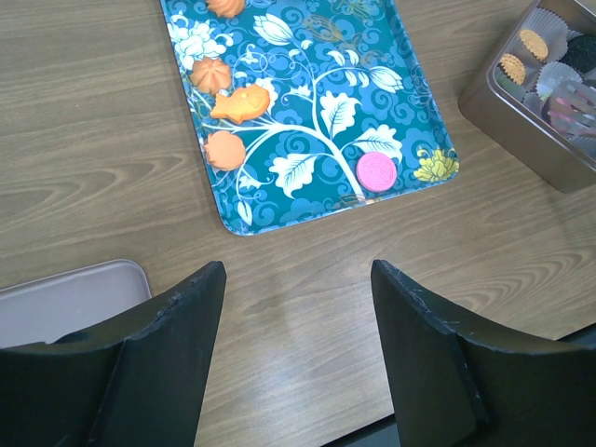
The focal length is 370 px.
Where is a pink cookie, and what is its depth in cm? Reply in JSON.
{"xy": [375, 168], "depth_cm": 38.4}
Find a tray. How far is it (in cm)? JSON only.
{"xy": [336, 64], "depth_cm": 41.1}
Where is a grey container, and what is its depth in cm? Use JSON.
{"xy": [501, 116], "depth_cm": 40.1}
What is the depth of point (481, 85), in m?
0.394
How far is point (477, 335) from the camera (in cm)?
7.4
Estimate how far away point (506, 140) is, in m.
0.422
